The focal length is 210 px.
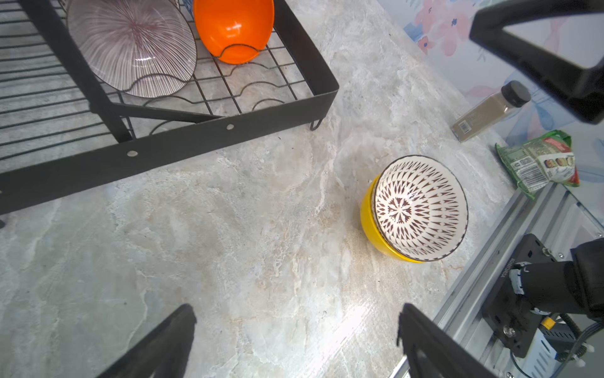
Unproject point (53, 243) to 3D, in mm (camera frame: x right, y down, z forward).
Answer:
(-240, 46, 207)

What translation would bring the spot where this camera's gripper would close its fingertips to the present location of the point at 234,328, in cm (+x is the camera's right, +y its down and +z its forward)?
(-6.4, 8.2, 12.8)

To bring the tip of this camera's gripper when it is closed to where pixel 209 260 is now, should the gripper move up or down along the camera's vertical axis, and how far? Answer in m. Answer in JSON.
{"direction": "down", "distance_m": 0.020}

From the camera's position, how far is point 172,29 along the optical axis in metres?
0.252

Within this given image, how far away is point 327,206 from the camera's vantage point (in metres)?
0.301

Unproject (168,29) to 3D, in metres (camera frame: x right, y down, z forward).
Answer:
(-0.155, -0.185, 0.255)

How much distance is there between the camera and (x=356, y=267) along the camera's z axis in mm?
281

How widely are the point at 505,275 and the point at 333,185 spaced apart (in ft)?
0.989

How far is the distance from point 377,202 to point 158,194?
10.64 inches

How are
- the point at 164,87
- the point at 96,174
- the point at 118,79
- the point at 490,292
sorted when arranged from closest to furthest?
1. the point at 96,174
2. the point at 118,79
3. the point at 164,87
4. the point at 490,292

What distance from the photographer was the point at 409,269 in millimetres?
300

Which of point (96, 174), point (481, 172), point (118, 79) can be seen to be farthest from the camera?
point (481, 172)

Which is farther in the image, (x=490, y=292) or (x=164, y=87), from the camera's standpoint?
(x=490, y=292)

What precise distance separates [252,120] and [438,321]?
0.342 m

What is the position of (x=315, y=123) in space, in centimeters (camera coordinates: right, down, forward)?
(3.1, -10.8, 34.8)

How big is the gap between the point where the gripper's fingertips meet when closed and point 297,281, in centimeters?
16.8

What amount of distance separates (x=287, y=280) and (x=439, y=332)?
0.195 metres

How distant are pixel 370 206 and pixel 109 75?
33.4 cm

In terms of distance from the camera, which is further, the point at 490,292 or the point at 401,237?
the point at 490,292

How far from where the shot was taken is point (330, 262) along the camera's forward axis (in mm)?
274

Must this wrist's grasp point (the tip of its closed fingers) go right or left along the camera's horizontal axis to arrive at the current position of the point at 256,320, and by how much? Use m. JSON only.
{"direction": "left", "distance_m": 0.044}

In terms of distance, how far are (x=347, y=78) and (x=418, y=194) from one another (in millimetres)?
253

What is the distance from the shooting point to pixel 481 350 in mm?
285

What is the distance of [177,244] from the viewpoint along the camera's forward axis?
23.5 cm

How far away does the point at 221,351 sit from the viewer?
0.696 feet

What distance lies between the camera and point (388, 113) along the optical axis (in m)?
0.405

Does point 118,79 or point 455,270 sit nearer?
point 118,79
